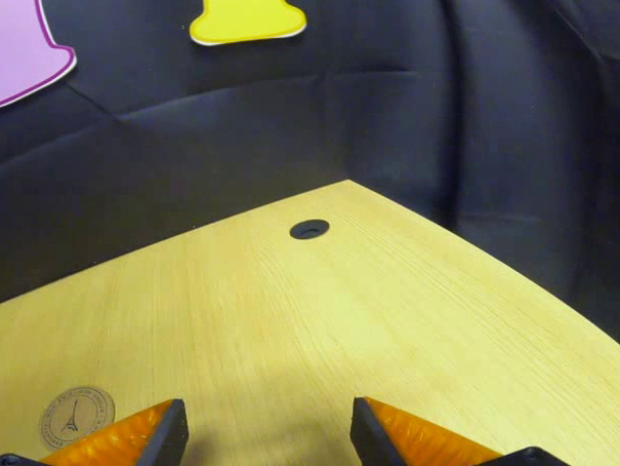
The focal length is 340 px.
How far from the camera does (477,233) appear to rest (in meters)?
0.532

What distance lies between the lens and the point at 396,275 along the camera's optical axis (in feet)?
1.040

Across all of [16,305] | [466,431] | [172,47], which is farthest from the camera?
[16,305]

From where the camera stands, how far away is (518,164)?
0.442m

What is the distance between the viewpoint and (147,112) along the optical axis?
38.1 centimetres

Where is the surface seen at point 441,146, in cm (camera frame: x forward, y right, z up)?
(54.1, 23.9, 17.7)

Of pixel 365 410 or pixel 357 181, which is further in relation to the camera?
pixel 357 181

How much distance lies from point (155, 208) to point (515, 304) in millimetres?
489

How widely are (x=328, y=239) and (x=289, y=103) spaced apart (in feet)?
0.805

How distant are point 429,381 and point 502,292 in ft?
0.413

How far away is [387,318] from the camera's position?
26.6 centimetres

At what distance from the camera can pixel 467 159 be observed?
1.666ft

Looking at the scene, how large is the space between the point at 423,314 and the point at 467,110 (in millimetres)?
413

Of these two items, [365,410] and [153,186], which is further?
[153,186]

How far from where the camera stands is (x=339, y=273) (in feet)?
1.112

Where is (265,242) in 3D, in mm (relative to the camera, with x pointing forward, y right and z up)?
(430, -58, -14)

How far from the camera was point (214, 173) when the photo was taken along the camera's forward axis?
48.0 centimetres

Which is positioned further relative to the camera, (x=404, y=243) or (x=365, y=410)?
(x=404, y=243)

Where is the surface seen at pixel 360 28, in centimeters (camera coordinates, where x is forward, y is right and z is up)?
(43.4, 9.9, 37.6)

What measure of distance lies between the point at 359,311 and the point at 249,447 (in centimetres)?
15.8

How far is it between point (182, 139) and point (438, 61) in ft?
1.505

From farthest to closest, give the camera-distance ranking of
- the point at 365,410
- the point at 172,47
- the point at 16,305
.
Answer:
1. the point at 16,305
2. the point at 172,47
3. the point at 365,410

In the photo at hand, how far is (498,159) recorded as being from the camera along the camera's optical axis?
1.517ft
